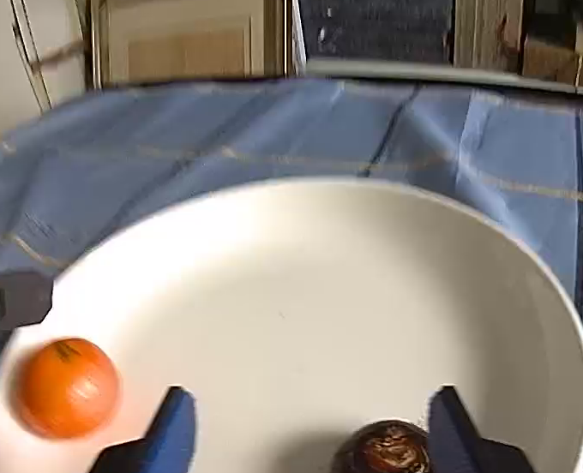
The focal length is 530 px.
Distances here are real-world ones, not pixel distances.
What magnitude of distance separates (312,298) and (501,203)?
15.0 cm

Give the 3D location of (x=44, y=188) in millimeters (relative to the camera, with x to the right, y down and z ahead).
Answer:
(-228, -46, 446)

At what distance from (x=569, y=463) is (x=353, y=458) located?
74 mm

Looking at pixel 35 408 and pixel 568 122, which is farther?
pixel 568 122

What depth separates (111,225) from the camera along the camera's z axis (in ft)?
1.233

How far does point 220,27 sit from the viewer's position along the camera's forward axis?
1.276 m

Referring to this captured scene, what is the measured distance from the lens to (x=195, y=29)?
4.286 feet

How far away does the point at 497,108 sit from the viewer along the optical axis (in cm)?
45.4

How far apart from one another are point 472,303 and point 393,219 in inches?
2.69

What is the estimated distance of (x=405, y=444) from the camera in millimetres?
168

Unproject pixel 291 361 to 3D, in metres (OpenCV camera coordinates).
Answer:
(0.000, 0.057, 0.239)

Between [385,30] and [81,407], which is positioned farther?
[385,30]

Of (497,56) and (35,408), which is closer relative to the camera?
(35,408)

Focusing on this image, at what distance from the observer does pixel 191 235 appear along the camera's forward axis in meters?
0.303

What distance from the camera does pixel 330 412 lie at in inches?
8.30

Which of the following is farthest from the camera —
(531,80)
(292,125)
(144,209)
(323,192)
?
(531,80)

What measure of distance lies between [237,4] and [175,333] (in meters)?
1.162

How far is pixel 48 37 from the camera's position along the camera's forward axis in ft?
4.560

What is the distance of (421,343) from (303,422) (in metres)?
0.067

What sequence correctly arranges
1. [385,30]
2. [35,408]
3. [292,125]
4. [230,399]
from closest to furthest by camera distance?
1. [35,408]
2. [230,399]
3. [292,125]
4. [385,30]

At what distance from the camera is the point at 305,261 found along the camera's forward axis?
28.8cm

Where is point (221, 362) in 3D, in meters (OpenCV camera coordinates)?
(-0.034, 0.060, 0.244)

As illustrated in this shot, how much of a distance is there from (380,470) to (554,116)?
1.283 feet
